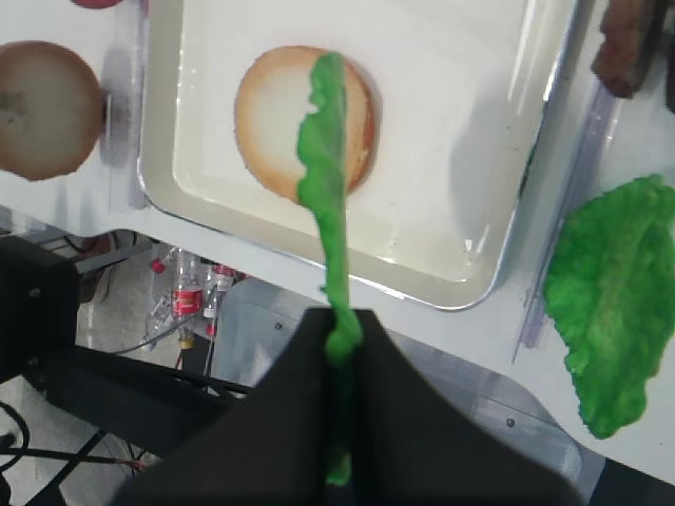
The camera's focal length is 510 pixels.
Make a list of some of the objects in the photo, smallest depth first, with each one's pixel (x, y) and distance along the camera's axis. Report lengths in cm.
clear plastic tray: [621, 141], 26.9 cm
white tray: [463, 88], 29.4 cm
clear plastic tray: [112, 41], 38.2 cm
plastic bottle: [187, 291], 115.2 cm
plastic bottle: [160, 316], 122.1 cm
plastic bottle: [159, 265], 124.3 cm

